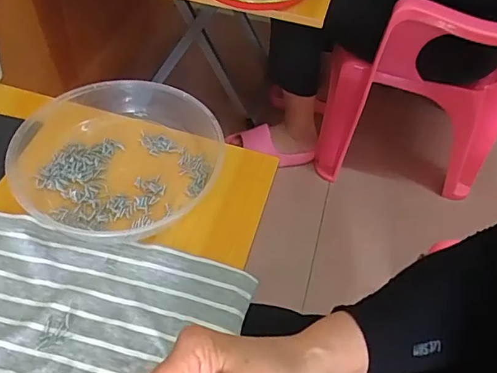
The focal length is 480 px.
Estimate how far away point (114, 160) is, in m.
0.524
